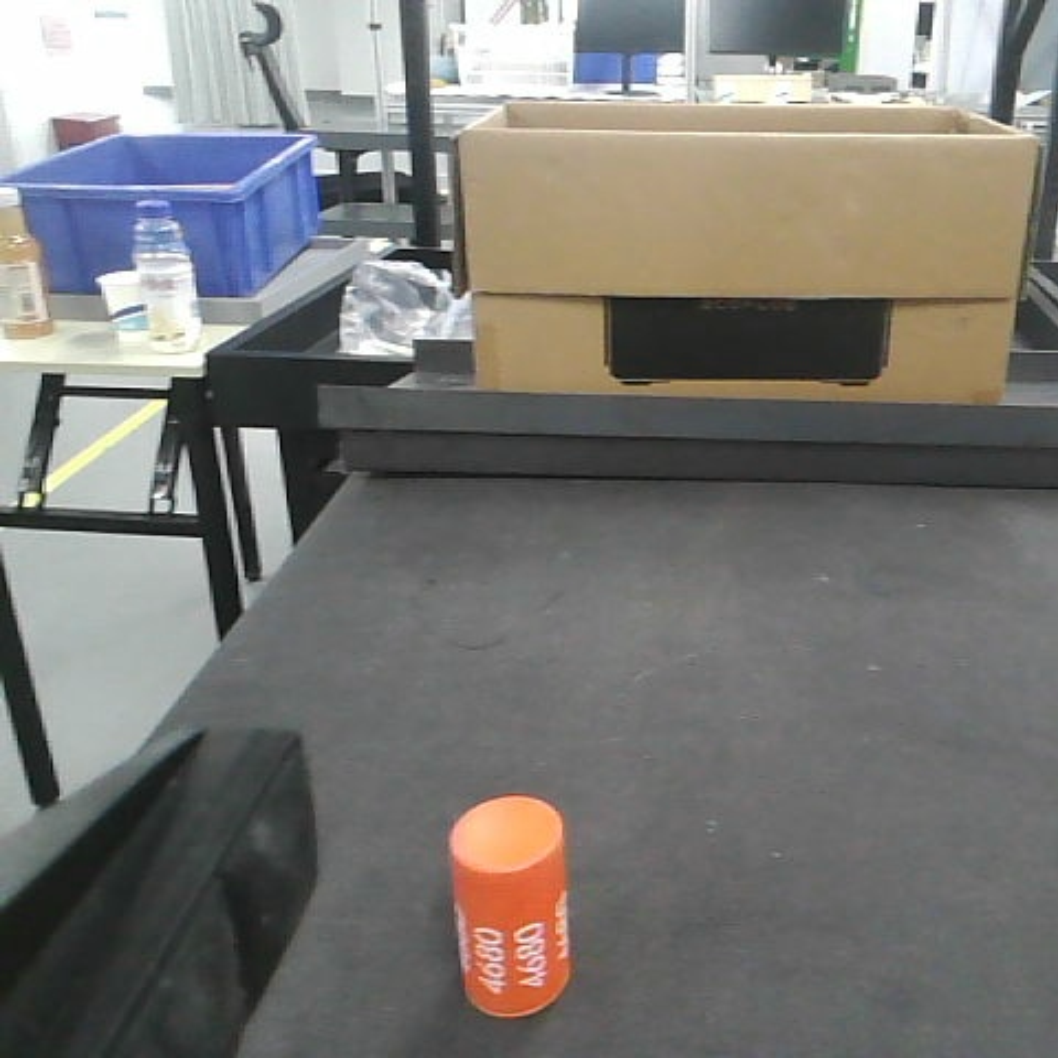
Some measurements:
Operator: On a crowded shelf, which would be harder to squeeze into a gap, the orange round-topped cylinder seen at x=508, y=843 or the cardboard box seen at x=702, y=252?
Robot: the cardboard box
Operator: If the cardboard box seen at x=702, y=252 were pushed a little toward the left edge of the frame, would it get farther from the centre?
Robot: no
